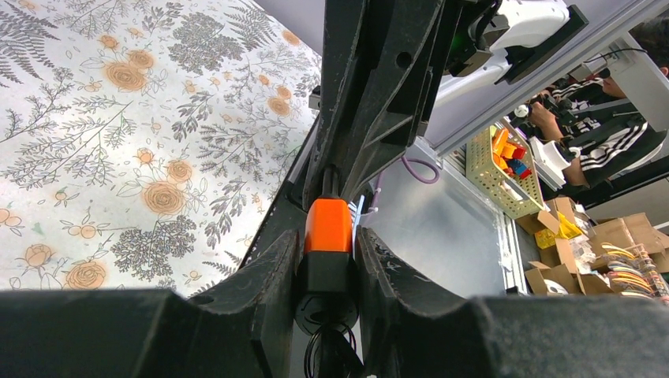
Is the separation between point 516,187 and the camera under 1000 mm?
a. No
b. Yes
b. Yes

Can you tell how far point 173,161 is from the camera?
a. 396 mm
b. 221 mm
a. 396 mm

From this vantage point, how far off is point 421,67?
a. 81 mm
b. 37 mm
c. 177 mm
c. 177 mm

